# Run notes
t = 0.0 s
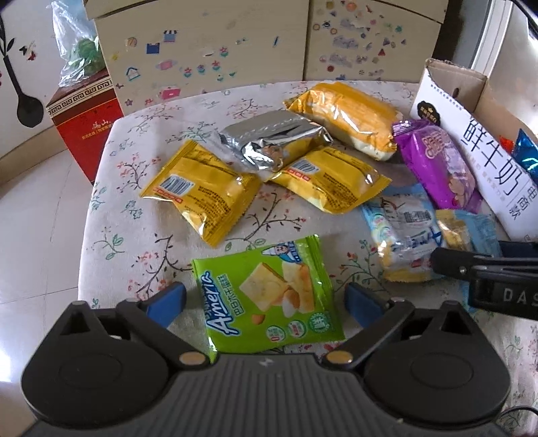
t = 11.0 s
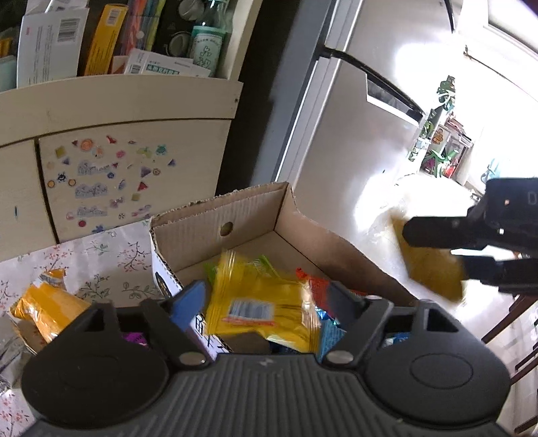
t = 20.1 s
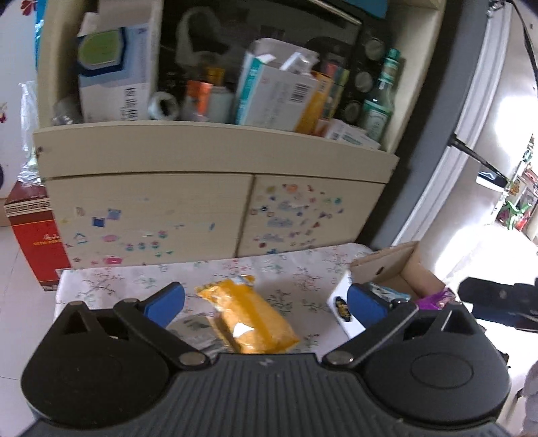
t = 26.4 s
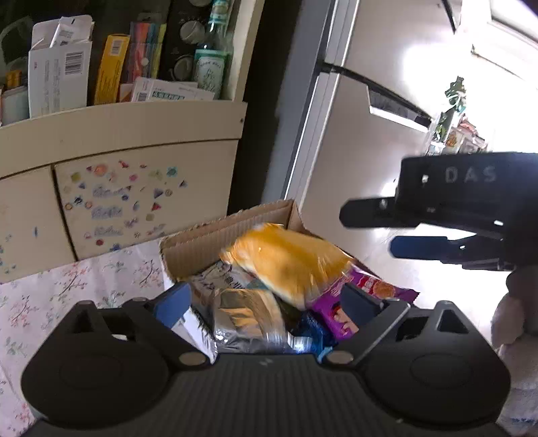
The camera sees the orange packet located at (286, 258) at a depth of 240 mm.
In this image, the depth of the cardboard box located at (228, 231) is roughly 284 mm.
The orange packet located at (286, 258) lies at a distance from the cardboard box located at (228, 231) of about 80 mm.
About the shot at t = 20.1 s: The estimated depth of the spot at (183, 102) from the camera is 269 mm.
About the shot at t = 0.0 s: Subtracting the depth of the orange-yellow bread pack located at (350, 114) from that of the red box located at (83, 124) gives 201 mm.
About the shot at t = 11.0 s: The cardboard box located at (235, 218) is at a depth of 293 mm.
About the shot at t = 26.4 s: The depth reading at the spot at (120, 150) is 259 mm.
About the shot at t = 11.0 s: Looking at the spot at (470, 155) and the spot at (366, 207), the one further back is the spot at (470, 155).
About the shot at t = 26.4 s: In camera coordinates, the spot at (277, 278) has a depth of 237 mm.
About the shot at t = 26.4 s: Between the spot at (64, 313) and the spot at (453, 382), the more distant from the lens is the spot at (64, 313).
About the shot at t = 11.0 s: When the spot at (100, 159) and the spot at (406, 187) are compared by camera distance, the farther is the spot at (406, 187).
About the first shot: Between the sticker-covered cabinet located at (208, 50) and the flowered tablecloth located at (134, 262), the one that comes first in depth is the flowered tablecloth.
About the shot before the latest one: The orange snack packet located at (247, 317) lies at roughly 268 mm from the camera.
